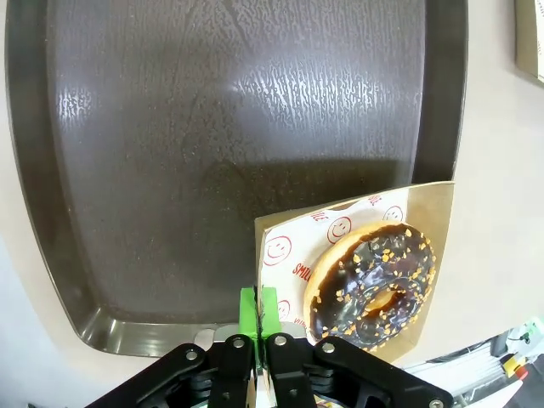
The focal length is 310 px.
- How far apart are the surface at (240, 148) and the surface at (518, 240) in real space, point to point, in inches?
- The direct distance between the surface at (240, 148) and the surface at (518, 240) works out to 12.6 in.
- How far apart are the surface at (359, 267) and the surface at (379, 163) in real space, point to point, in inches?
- The direct distance between the surface at (359, 267) and the surface at (379, 163) works out to 3.5 in.
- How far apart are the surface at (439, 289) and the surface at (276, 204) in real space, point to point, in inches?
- The direct distance between the surface at (439, 289) and the surface at (276, 204) works out to 7.9 in.
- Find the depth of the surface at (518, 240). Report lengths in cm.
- Relative to the camera, the surface at (518, 240) sits at a depth of 26.7 cm.
